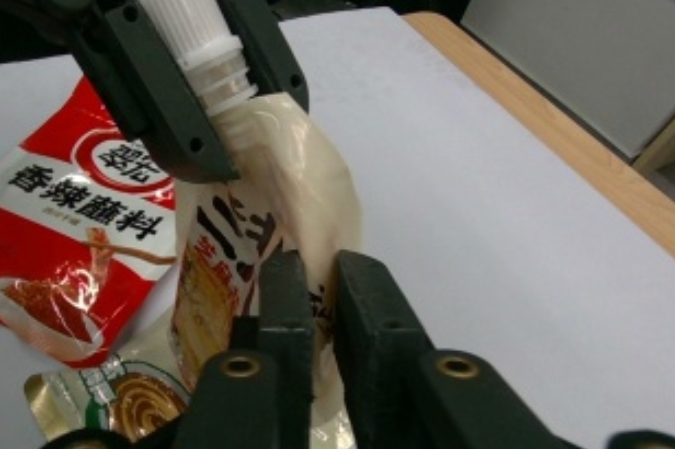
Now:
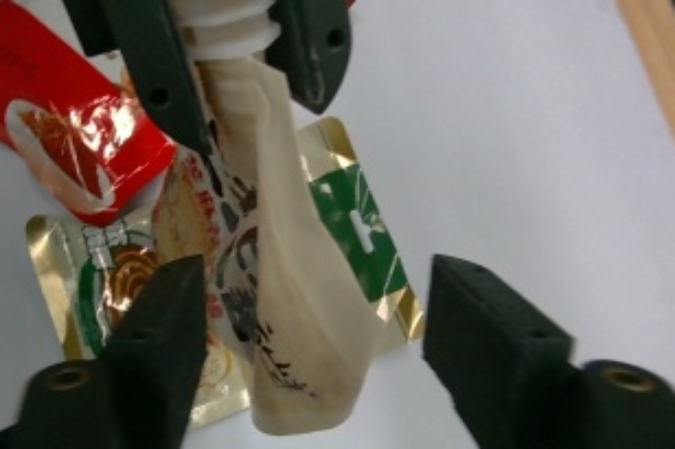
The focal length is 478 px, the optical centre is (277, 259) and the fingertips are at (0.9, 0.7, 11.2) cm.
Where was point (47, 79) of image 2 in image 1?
[21, 254]
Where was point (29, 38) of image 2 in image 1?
[0, 226]
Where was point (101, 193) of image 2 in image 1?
[90, 338]
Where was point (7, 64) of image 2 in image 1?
out of view
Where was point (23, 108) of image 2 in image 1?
[4, 284]
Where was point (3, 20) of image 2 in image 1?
out of view
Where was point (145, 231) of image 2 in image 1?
[139, 357]
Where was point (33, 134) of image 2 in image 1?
[17, 304]
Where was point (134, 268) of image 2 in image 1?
[136, 395]
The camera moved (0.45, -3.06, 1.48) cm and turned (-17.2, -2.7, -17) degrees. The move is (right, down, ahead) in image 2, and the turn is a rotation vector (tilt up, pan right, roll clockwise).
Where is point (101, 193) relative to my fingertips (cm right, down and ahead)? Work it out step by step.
In image 1: (90, 338)
Lens distortion: small
With the camera's turn undone = (90, 338) rotated by (17.2, 2.7, 17) degrees = (120, 141)
Shift in y = 141 - 193 = -52 px
Pixels from centre = 141 - 259 = -118 px
Depth = (focal length * move down - pixels from centre * move ahead) / shift = (478 * (-3.06) - (-118) * 1.48) / (-52) = (-1462.68 - (-174.64)) / (-52) = -1288.04 / (-52) = 24.8 cm
Right of the camera = (x - centre x) * depth / focal length = (101 - 277) * 24.8 / 478 = -9.1 cm
Down from the camera = (y - centre y) * depth / focal length = (193 - 259) * 24.8 / 478 = -3.4 cm
Offset = (right, down, depth) - fingertips = (-9.1, -3.4, 24.8) - (0.9, 0.7, 11.2) = (-10.0, -4.1, 13.6) cm
Between the fingers? no
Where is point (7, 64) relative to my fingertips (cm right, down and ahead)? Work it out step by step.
In image 1: out of view, so can't triangulate
Depth by eye: about 24.9 cm
Right of the camera: about -14.2 cm
Down from the camera: about -10.3 cm
Offset = (right, down, depth) - fingertips = (-14.2, -10.3, 24.9) - (0.9, 0.7, 11.2) = (-15.1, -11.0, 13.7) cm
Between the fingers? no
